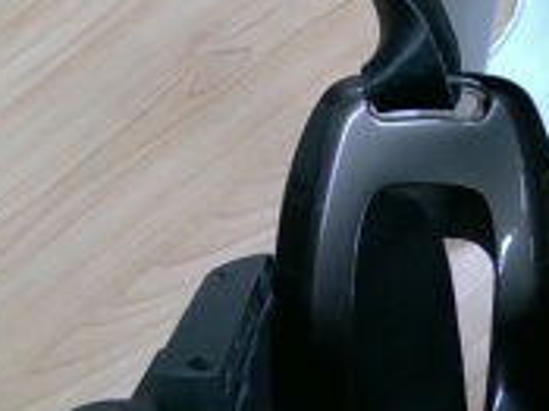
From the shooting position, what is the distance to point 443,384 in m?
0.10

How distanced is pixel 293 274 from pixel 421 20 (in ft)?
0.13

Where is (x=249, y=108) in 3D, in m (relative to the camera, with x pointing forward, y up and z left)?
(0.286, 0.039, 0.009)

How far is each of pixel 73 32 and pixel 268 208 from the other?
12.2 cm

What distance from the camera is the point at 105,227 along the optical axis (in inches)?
10.99

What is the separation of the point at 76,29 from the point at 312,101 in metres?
0.11

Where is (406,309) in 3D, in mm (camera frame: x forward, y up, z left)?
(98, -15, -19)

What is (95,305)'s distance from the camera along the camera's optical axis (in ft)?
0.88

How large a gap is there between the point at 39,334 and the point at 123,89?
0.349 feet

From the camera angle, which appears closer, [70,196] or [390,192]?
[390,192]

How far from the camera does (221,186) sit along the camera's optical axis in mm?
276

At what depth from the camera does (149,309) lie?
264 mm

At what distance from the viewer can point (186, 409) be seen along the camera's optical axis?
0.245ft

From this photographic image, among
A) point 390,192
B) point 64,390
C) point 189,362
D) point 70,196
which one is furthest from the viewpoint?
point 70,196

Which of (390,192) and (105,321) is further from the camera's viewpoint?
(105,321)

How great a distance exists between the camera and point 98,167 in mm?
289

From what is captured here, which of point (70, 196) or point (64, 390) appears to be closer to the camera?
point (64, 390)

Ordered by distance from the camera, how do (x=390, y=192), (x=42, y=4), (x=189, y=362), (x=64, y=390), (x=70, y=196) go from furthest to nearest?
(x=42, y=4) → (x=70, y=196) → (x=64, y=390) → (x=390, y=192) → (x=189, y=362)

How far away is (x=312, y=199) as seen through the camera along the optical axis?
9.9 centimetres

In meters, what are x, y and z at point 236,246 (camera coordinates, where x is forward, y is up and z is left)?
(0.266, -0.016, 0.014)

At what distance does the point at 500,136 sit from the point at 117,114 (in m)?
0.22

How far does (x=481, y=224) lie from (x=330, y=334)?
2.8cm

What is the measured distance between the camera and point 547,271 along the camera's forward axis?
0.306 ft
